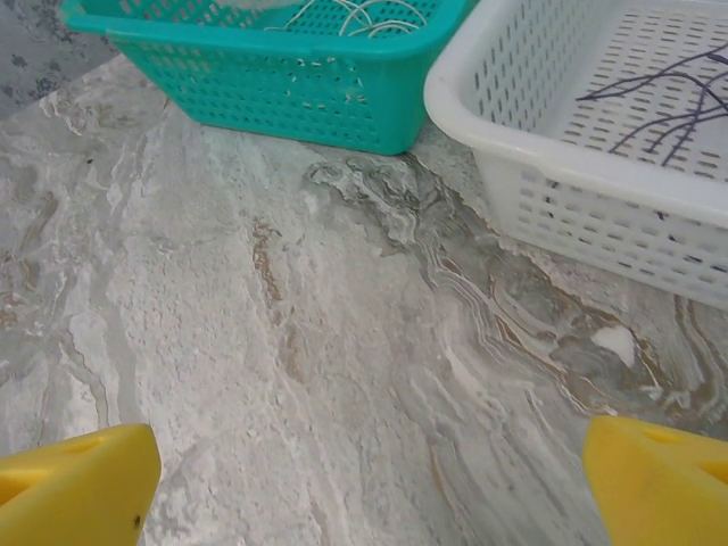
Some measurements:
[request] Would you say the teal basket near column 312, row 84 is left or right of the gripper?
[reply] left
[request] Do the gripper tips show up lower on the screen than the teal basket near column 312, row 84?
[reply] yes
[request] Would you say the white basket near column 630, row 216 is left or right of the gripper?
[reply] right
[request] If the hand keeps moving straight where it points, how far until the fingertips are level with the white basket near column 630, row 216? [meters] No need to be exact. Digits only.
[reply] 0.10
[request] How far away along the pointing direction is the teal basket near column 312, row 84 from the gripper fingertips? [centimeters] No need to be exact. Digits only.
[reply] 21
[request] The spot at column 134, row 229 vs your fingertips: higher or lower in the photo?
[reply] higher
